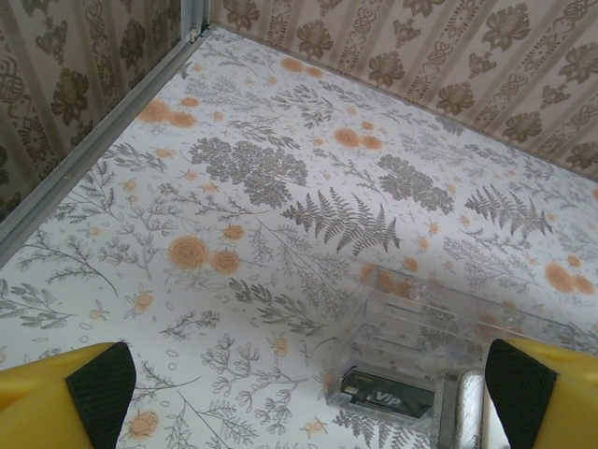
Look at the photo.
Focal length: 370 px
depth order the holder located at 448,313 vs the dark card located at 388,396 - farther: the holder
the point at 573,112 depth from viewpoint: 64 cm
the point at 354,82 camera distance: 65 cm
